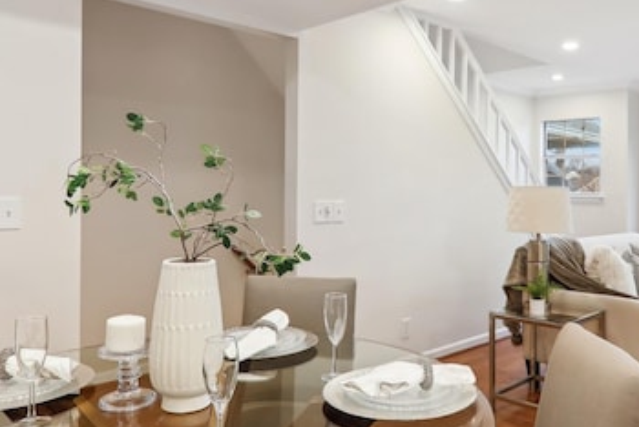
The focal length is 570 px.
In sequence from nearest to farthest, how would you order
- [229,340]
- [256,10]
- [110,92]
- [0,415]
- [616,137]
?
[229,340] < [0,415] < [256,10] < [110,92] < [616,137]

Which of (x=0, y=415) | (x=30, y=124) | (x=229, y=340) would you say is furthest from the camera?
(x=30, y=124)

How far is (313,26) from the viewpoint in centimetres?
311

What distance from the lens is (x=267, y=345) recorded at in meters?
1.73

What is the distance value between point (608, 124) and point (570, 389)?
17.9 feet

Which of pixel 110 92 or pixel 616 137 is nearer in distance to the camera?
pixel 110 92

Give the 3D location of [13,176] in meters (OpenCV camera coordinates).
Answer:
(-1.13, -0.15, 2.38)

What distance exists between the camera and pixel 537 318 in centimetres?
304

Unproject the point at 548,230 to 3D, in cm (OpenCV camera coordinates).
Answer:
(133, 10, 317)

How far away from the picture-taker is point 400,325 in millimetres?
3669

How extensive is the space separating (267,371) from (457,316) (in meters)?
2.67

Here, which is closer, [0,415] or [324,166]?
[0,415]

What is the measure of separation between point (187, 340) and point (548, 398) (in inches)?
32.9

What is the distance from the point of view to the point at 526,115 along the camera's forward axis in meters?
6.45

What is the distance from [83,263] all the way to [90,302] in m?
0.22

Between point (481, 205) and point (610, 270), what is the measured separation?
1.16 meters

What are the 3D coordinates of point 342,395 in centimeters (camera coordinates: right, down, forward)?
(6, 42, 138)

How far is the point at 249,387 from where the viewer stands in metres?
1.55

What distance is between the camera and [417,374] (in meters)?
1.43

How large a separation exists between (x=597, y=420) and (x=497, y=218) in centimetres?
345

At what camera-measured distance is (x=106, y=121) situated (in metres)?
3.43

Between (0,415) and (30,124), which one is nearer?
(0,415)

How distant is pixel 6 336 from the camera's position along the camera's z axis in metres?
2.42
